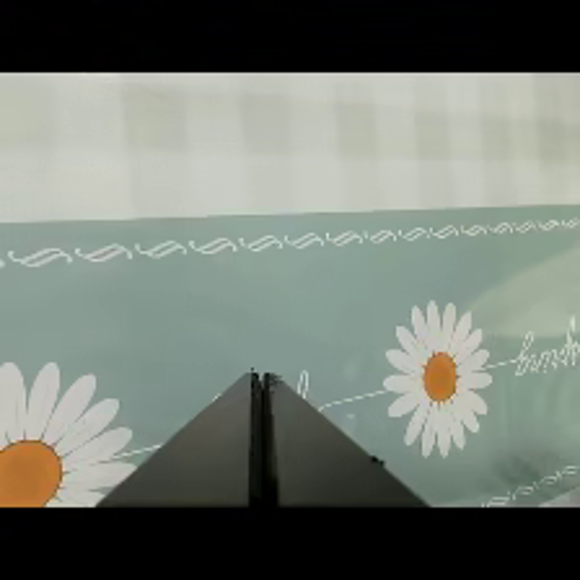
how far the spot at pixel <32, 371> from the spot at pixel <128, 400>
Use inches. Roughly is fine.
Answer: Roughly 2 inches.
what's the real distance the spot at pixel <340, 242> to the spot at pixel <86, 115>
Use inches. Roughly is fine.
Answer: roughly 7 inches
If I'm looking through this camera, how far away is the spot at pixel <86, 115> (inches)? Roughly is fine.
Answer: About 13 inches.
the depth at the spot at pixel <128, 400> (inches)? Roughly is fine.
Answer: Somewhere near 14 inches.
